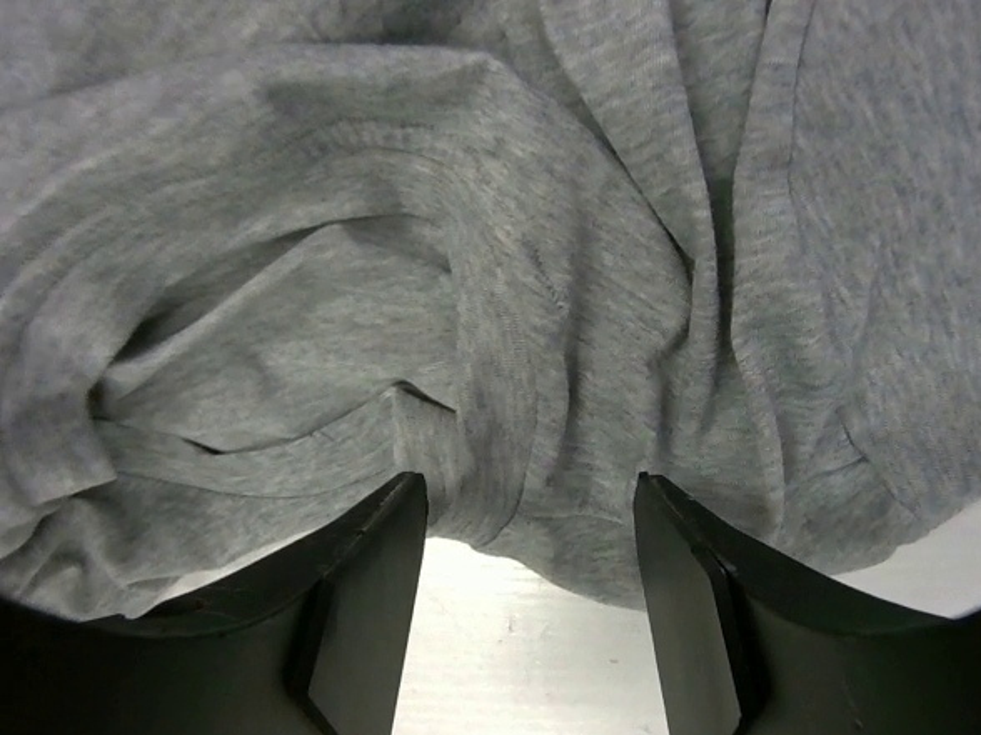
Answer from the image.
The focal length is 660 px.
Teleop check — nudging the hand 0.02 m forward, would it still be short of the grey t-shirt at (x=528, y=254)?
Yes.
